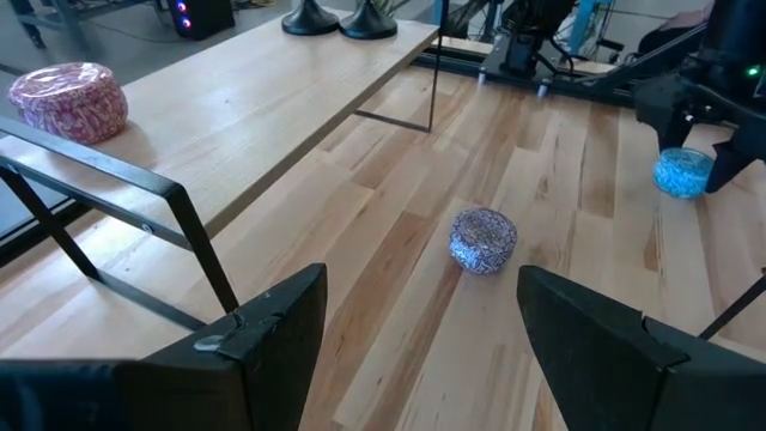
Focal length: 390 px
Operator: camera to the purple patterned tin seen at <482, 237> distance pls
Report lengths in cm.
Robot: Close to 36.3cm.
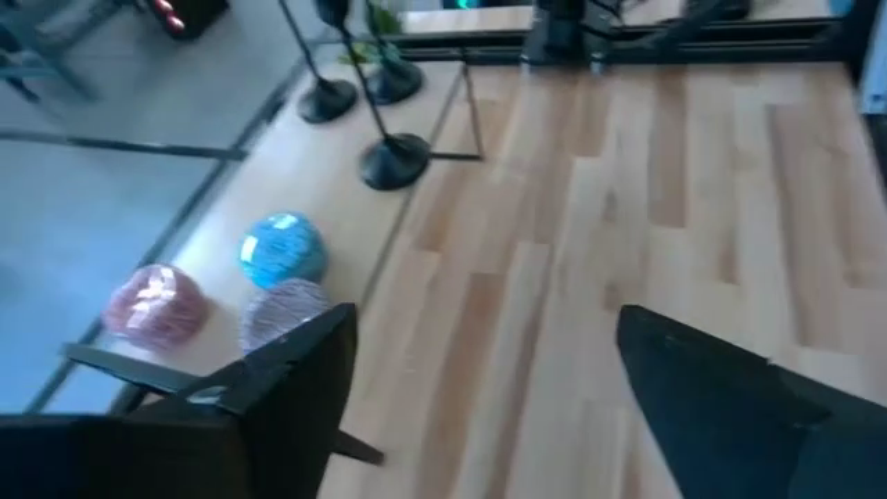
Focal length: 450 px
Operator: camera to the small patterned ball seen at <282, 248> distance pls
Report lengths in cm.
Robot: Close to 33.0cm.
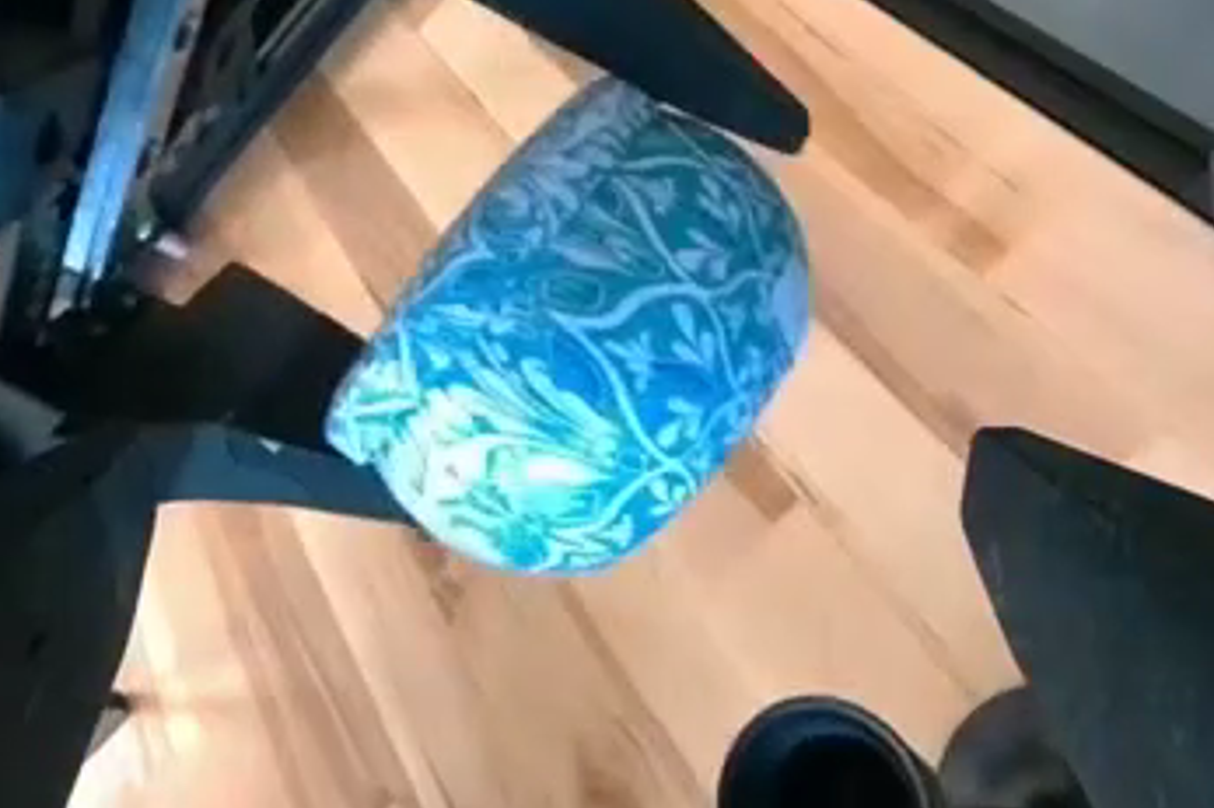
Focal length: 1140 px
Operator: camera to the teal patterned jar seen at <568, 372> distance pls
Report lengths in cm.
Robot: Close to 11.5cm.
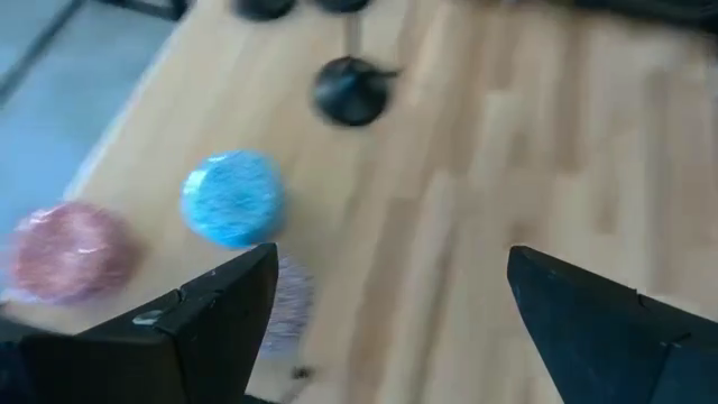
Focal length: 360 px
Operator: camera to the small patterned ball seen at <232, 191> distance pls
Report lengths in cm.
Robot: Close to 22.8cm.
